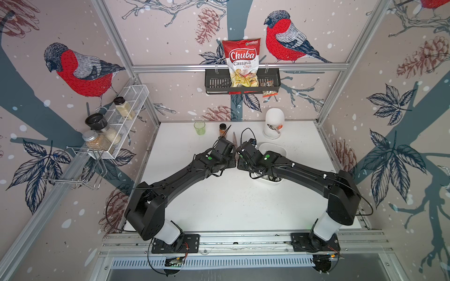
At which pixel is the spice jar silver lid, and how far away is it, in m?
(104, 144), 0.635 m
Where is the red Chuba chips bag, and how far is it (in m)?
(242, 57), 0.826 m
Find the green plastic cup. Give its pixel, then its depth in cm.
(200, 126), 113.4 cm
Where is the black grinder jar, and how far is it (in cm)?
(110, 133), 68.1 cm
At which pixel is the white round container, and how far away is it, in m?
(275, 116), 1.074 m
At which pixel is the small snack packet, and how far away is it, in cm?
(265, 93), 91.0 cm
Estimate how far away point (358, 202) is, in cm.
47.9
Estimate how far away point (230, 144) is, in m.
0.659
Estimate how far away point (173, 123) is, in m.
1.262
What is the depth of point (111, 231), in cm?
80.0
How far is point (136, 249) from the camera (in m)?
0.742
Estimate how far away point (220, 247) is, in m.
0.738
